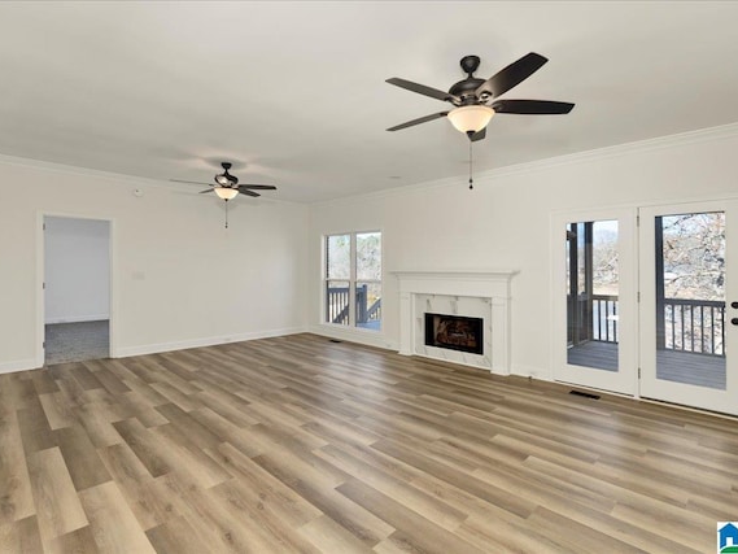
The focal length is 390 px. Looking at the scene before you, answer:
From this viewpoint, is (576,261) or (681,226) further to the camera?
(576,261)

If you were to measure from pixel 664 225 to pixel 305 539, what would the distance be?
4.36 m

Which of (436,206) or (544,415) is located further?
(436,206)

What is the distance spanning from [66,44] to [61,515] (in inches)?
111

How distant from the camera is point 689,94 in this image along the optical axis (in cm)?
299

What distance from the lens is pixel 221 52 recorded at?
8.48 ft

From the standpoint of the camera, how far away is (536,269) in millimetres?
4966

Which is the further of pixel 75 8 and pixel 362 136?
pixel 362 136

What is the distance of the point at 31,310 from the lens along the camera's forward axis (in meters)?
5.54

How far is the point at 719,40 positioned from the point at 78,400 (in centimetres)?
617

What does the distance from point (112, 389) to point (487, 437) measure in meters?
4.15

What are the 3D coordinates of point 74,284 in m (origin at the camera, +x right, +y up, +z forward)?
(-7.49, -0.20, 10.35)

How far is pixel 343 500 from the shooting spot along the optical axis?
2.41 m

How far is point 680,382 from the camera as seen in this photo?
12.8ft

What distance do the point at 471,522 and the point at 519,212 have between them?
13.0 ft

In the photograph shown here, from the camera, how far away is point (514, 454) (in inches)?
115

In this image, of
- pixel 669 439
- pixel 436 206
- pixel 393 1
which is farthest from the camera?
pixel 436 206

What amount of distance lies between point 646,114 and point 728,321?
213cm

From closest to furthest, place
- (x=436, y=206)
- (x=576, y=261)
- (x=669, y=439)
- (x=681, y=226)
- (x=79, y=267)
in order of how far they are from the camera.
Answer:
(x=669, y=439), (x=681, y=226), (x=576, y=261), (x=436, y=206), (x=79, y=267)

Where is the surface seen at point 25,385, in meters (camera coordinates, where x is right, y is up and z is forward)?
(-4.02, -1.28, 4.78)

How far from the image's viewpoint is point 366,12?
2.13 metres

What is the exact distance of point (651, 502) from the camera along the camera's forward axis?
2.30m

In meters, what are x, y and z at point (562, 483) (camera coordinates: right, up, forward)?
(1.27, -1.35, 2.52)
